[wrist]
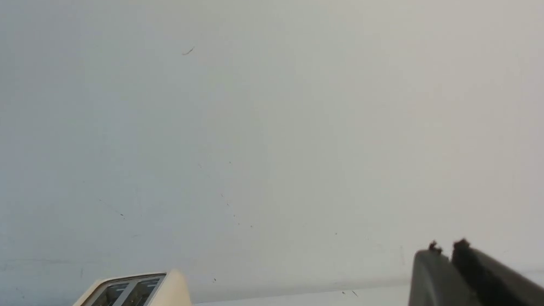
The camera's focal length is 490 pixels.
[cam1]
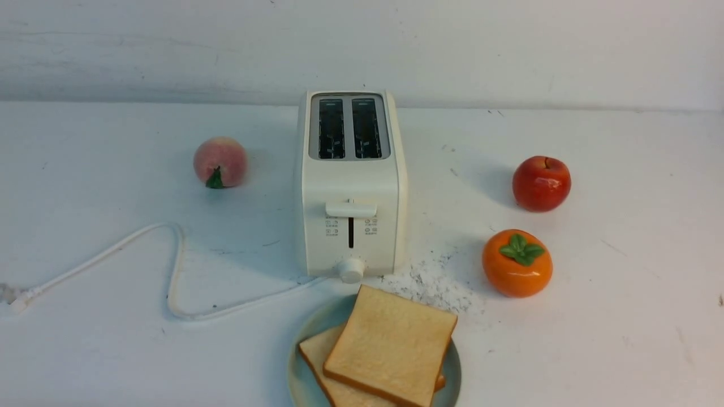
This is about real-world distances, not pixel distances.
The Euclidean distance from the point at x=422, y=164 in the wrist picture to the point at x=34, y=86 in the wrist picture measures 64.5 centimetres.
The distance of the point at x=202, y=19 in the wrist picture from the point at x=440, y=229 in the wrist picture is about 51.2 centimetres.
